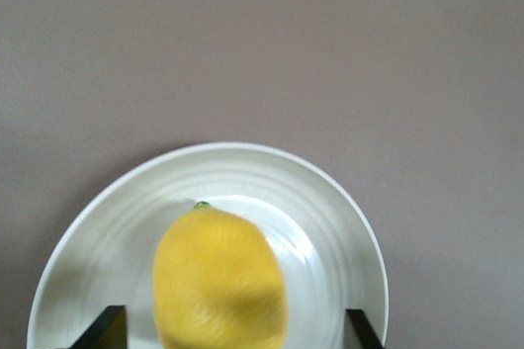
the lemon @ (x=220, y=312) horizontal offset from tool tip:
left: 0.5cm
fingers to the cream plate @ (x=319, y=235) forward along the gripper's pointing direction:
7.0cm
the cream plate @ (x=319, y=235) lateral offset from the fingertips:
right: 4.6cm
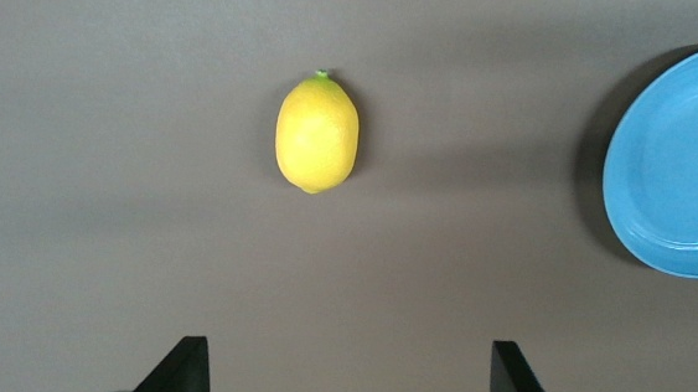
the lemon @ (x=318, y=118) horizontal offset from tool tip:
left: 3.4cm
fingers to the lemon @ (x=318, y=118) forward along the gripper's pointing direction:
18.4cm
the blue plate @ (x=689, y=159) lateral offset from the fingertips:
right: 26.6cm
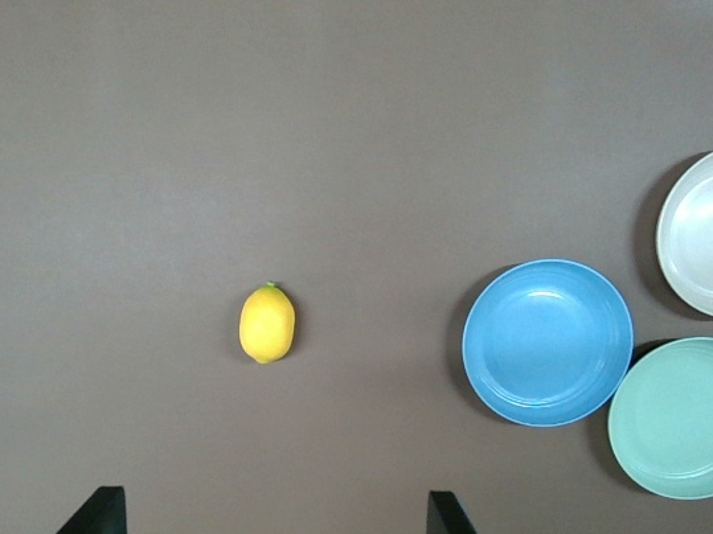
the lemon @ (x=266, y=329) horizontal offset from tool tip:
left: 3.8cm
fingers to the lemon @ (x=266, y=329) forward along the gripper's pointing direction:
40.5cm
